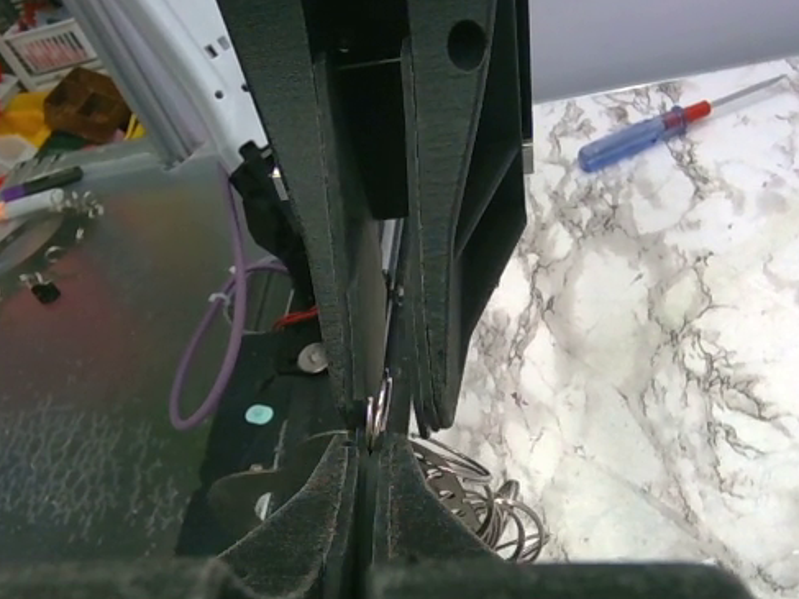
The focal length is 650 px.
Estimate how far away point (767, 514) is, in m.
0.348
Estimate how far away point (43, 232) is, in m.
0.757
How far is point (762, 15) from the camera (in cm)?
62.1
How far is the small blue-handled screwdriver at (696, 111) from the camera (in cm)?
61.2
